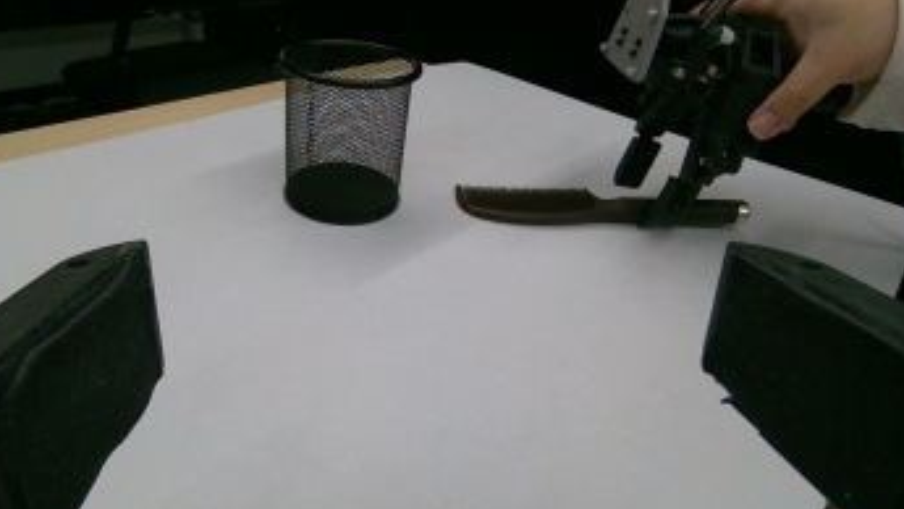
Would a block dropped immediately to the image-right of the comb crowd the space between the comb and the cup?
No.
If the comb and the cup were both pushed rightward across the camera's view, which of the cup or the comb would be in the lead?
The comb.
